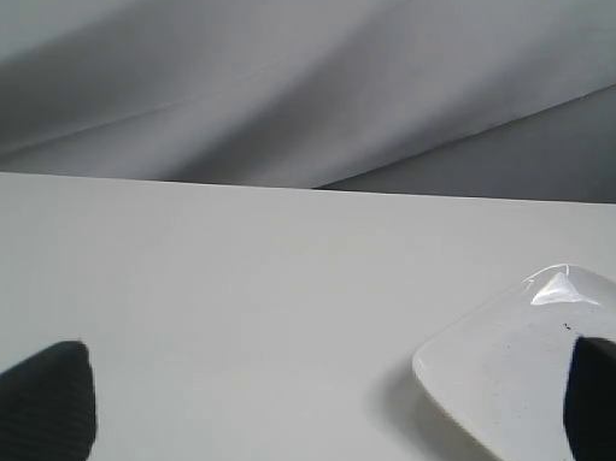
Operator: How far is the plate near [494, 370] displaced sideways from the gripper fingers?
A: 11.3 cm to the right B: 11.3 cm to the left
Robot: A
Operator: the depth at the plate?
A: 40.3 cm B: 71.5 cm C: 126.9 cm
Robot: A
